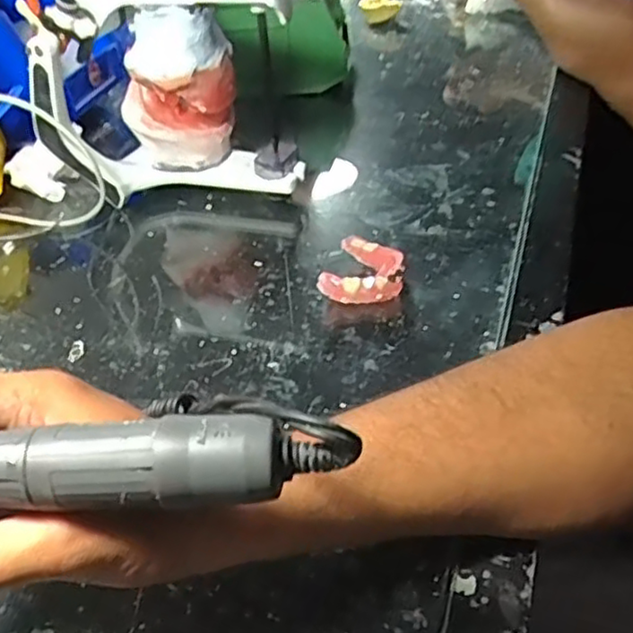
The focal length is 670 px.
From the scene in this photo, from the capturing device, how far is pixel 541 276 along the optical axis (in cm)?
44.9

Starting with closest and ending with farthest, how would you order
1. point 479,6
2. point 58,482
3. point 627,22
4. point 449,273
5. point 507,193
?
point 58,482 → point 449,273 → point 507,193 → point 627,22 → point 479,6

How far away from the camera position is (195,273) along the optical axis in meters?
0.60

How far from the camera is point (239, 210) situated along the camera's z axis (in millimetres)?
550

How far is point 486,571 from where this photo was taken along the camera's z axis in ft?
0.93

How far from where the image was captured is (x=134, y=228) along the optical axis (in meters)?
0.55

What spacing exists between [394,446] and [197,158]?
1.146ft

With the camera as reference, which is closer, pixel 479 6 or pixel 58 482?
pixel 58 482

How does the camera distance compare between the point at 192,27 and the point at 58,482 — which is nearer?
the point at 58,482

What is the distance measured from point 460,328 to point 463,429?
15.2cm

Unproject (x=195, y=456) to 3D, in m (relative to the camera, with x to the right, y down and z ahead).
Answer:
(-0.035, 0.040, 0.186)

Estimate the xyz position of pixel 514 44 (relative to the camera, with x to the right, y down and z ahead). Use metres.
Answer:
(0.204, -0.278, 0.756)

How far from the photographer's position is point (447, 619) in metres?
0.27

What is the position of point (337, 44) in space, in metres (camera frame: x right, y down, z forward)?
(0.019, -0.256, 0.687)

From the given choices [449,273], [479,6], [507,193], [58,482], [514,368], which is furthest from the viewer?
[479,6]

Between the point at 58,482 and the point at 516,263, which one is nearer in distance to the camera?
the point at 58,482

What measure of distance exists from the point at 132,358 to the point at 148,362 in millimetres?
12

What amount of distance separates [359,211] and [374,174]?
53 mm

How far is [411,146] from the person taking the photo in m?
0.60

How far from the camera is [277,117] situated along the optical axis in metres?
0.69

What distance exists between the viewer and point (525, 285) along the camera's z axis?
441 millimetres

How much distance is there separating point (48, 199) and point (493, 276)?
36.7 cm
